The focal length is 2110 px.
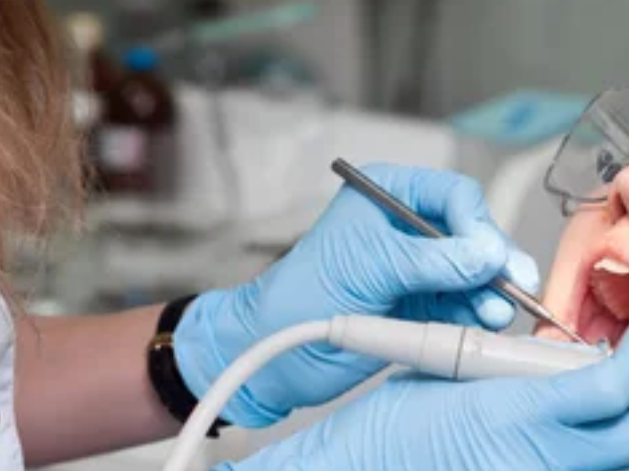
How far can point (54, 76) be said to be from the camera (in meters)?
1.66

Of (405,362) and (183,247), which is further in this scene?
(183,247)

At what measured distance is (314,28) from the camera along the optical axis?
11.5ft

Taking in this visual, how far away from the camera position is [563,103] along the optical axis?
93.8 inches

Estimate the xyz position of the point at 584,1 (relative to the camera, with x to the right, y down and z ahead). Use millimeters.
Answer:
(424, -368, 3297)

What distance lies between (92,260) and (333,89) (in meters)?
1.00

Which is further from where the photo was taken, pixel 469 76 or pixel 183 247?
pixel 469 76

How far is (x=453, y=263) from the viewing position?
1.56m

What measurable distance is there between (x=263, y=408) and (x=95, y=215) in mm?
867

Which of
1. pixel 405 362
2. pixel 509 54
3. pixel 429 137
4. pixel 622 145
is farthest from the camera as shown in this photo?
pixel 509 54

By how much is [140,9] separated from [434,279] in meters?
1.57

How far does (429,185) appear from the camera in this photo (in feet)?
5.48

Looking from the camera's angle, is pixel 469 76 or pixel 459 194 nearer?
pixel 459 194

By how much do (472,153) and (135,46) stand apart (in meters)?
0.68

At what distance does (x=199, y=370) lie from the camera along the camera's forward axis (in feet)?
5.75

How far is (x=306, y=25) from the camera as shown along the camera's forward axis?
348 cm

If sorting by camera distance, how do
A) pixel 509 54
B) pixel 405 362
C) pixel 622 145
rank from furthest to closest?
pixel 509 54 > pixel 622 145 > pixel 405 362

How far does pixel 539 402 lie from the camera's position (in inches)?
54.4

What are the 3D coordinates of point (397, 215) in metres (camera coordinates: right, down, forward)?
(0.07, -0.02, 1.65)

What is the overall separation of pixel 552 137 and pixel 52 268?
2.08 feet

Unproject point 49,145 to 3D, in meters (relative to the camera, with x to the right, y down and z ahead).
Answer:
(-0.20, -0.07, 1.62)

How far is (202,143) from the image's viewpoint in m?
2.58

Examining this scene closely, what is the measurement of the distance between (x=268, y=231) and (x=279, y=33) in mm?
1033
